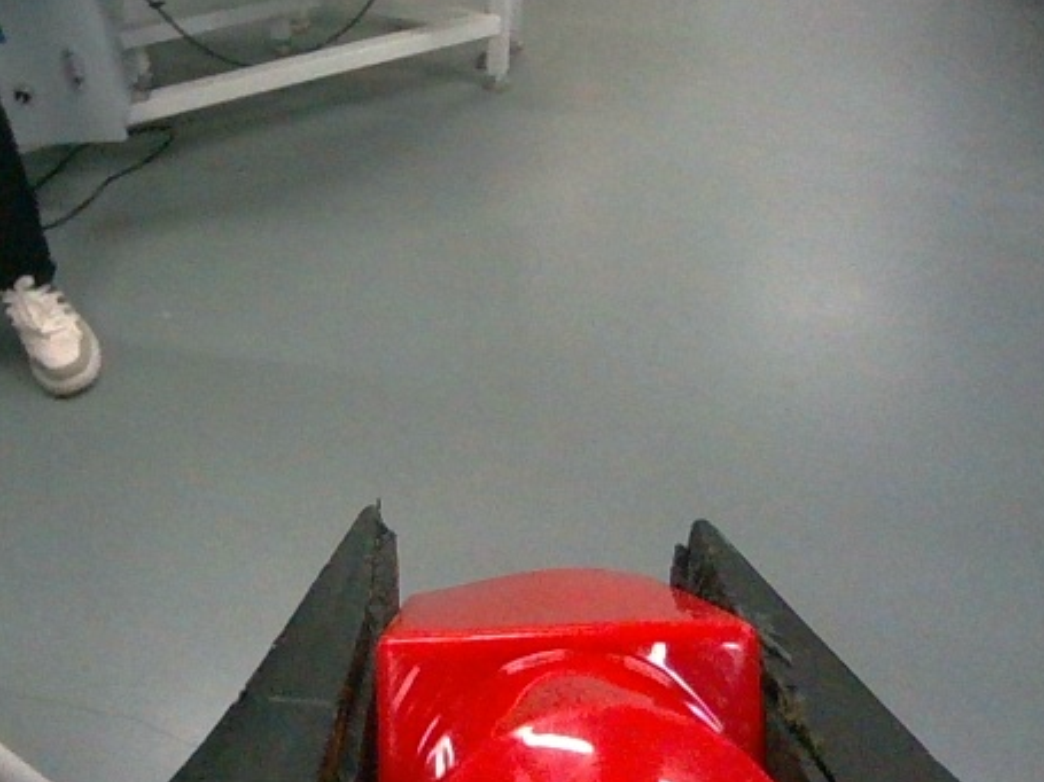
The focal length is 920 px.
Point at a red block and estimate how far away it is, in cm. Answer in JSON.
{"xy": [570, 714], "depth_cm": 6.4}
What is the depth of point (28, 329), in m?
1.443
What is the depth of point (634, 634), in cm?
7.7
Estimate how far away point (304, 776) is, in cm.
6.5
